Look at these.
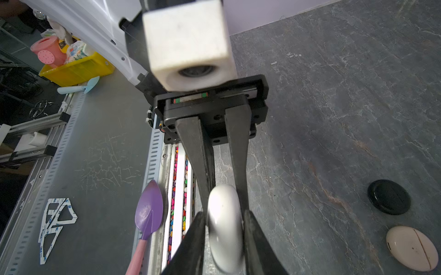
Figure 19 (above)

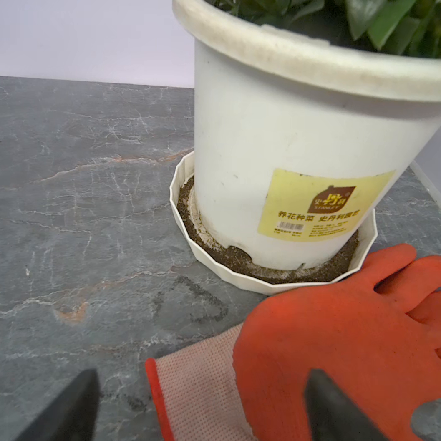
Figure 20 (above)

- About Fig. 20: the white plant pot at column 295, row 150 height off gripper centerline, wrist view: 5.9 centimeters up
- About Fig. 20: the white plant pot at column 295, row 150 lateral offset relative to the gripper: 4.4 centimeters right
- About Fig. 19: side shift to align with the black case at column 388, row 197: 26.2 centimeters right
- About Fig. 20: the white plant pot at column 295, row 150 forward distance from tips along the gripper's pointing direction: 6.5 centimeters
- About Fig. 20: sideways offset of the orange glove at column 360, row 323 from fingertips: 9.5 centimeters right
